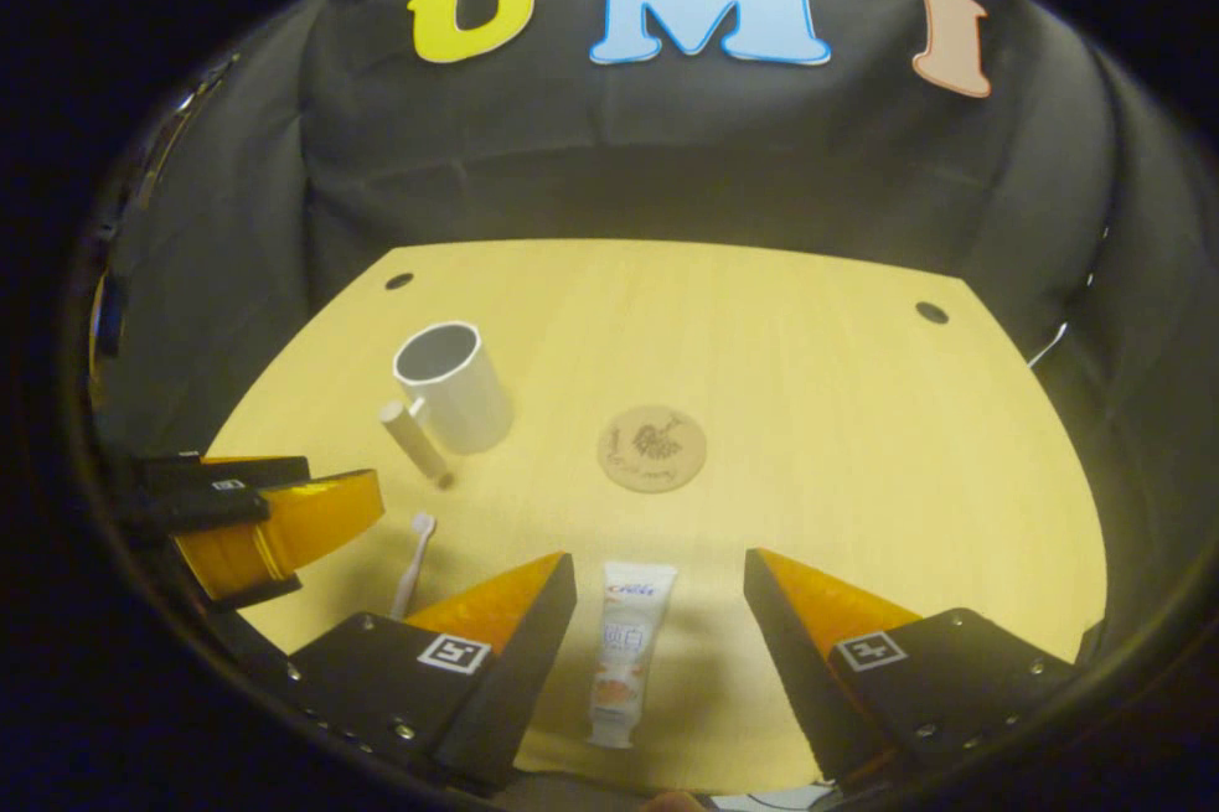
straight-line distance the toothbrush seen at [424, 522] to the toothpaste seen at [640, 584]:
18 cm
spatial distance the cup seen at [447, 376] to the round coaster seen at [650, 441]:
17 cm
the round coaster span across:
9 cm
